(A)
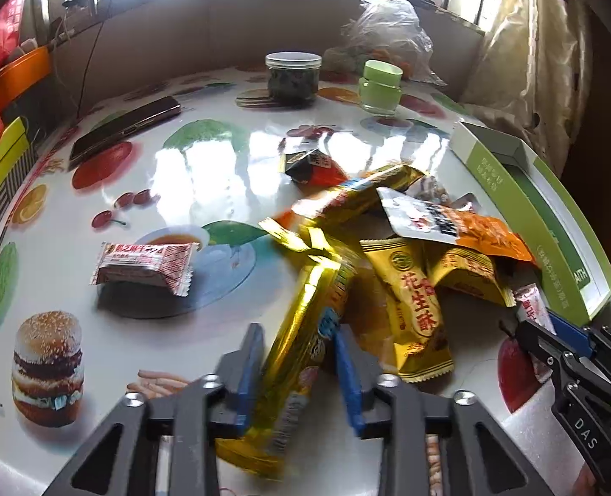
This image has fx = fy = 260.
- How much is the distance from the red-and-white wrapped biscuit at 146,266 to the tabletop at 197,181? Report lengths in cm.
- 9.5 cm
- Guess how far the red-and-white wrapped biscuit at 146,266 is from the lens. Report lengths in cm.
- 12.3 cm
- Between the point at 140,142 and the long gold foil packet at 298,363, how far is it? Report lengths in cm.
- 28.5 cm
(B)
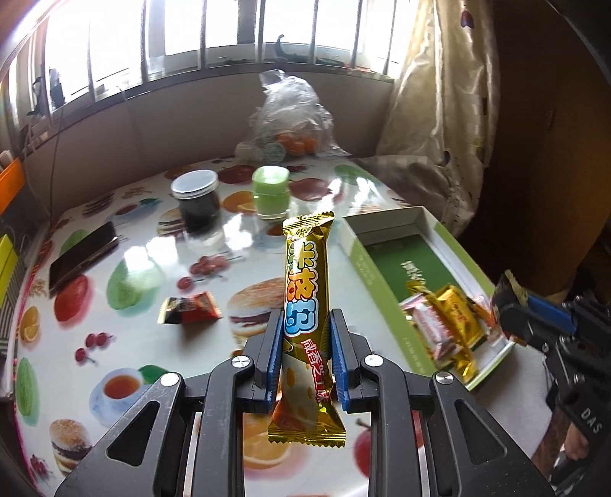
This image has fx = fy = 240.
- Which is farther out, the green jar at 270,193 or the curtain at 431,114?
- the curtain
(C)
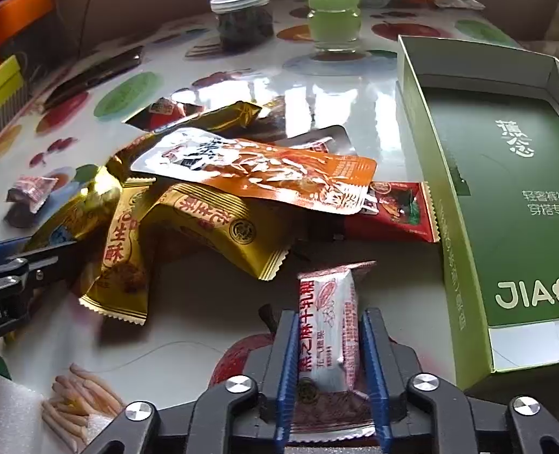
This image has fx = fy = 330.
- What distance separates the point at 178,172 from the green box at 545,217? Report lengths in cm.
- 19.0 cm
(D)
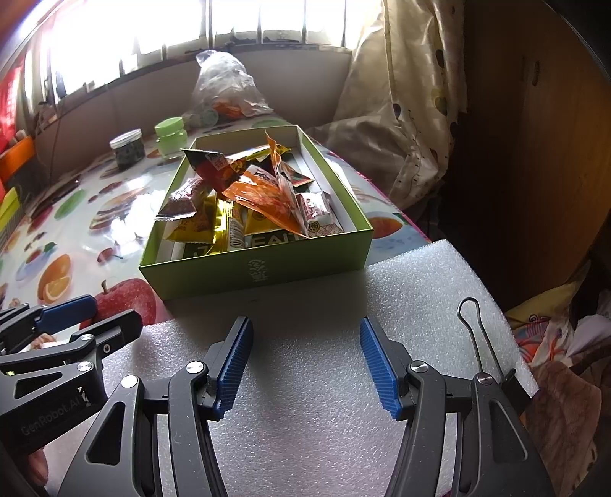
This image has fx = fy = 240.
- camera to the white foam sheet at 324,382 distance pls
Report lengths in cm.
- 10.6 cm
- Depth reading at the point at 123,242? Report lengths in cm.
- 18.4 cm
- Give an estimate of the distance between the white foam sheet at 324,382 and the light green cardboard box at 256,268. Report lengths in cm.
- 7.5 cm
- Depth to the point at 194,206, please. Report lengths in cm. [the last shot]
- 15.7 cm
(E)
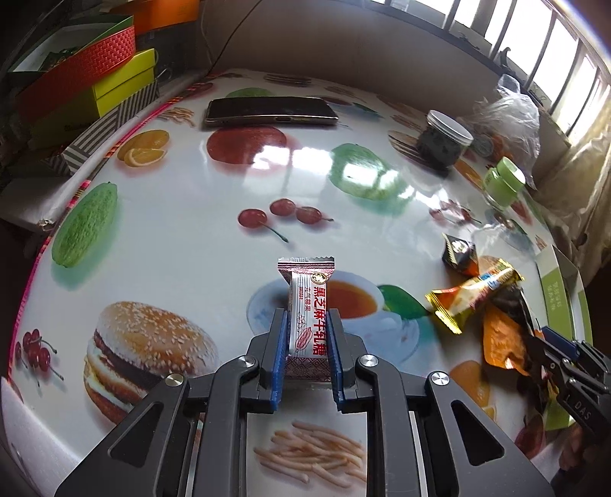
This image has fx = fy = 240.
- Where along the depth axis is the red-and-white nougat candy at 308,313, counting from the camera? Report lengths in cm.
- 11.3 cm
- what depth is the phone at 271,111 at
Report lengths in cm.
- 24.1 cm
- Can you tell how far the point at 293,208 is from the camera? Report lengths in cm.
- 17.6 cm
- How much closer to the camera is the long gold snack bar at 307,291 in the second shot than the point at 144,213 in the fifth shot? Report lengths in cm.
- 3.7 cm
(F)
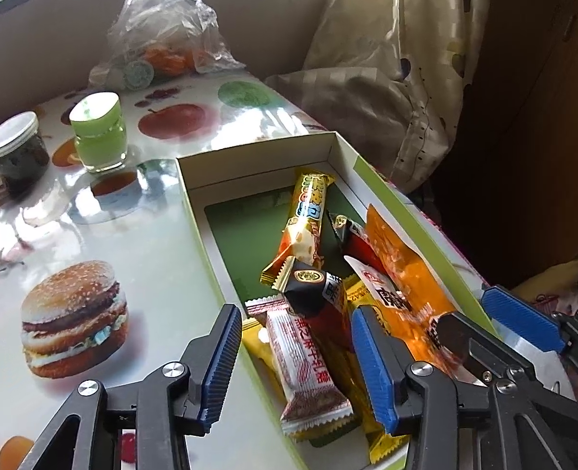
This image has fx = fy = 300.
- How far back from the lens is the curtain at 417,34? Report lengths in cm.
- 43.5 cm
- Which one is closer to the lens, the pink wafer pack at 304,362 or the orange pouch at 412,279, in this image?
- the pink wafer pack
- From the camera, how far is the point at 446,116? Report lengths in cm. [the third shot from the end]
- 43.4 cm
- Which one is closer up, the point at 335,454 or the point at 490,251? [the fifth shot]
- the point at 335,454
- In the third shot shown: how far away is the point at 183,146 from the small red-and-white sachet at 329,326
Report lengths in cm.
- 12.3 cm
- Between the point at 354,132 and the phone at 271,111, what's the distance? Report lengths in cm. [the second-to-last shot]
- 10.6 cm
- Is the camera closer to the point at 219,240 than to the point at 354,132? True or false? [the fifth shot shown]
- true
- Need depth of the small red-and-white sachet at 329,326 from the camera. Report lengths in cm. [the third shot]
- 10.7 cm
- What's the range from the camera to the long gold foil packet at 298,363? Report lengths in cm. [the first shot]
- 9.8 cm
